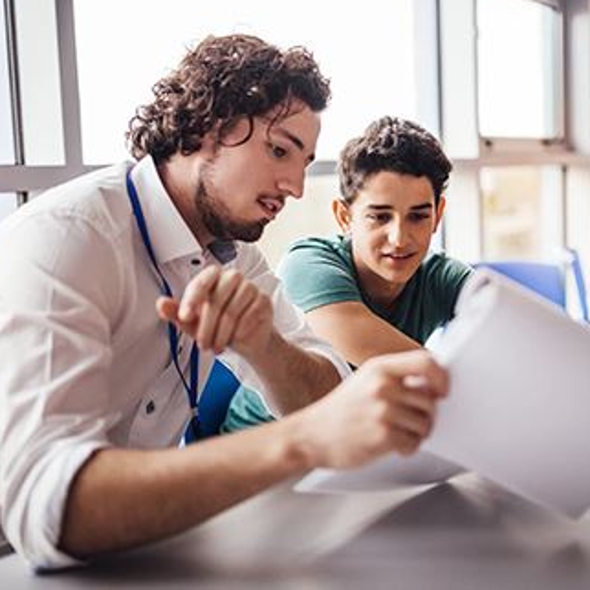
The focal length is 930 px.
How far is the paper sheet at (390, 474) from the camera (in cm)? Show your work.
Edge pixels: (294, 488), (460, 466)
Actual size ≈ 19.1 cm
Size in the image = √((460 - 294)² + (488 - 466)²) = 167 px
Distance = focal length × actual size / size in the image = 930 × 19.1 / 167 = 106.4 cm
